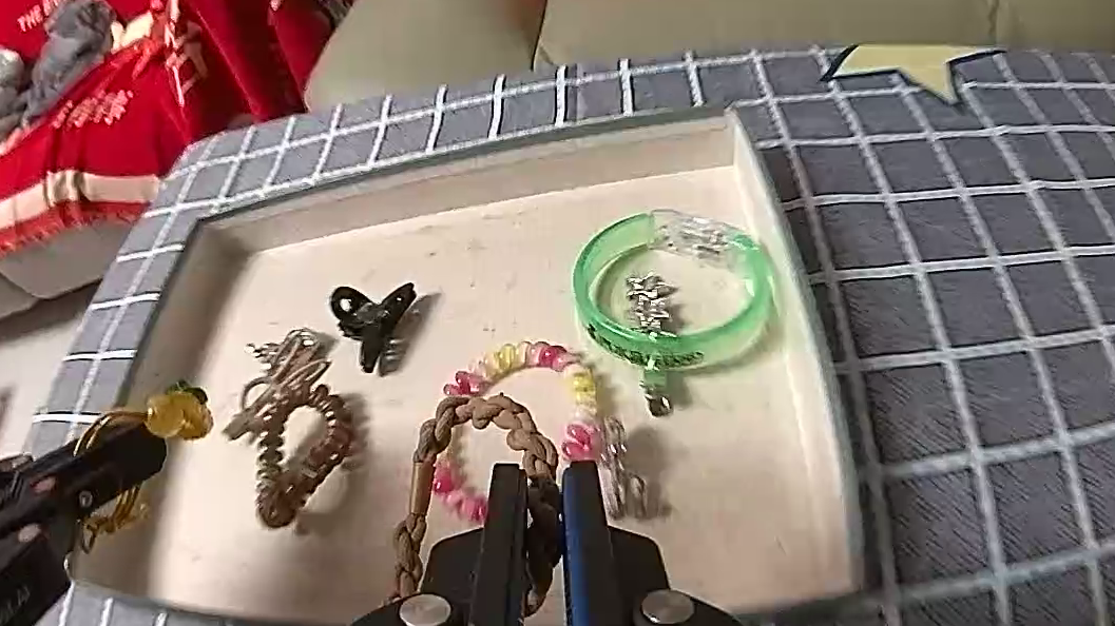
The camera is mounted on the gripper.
Scanning the picture left to right like English text, which would you reach first, the green wristband @ (692,236) or the yellow star sticker @ (926,65)?
the green wristband

If you cut the photo vertically between the yellow star sticker @ (926,65) and the green wristband @ (692,236), would the green wristband @ (692,236) be on the left-hand piece?
yes

Suppose the tray @ (751,469) gets flicked horizontally so it crosses the whole picture before leaving. Does it go right or left?
left

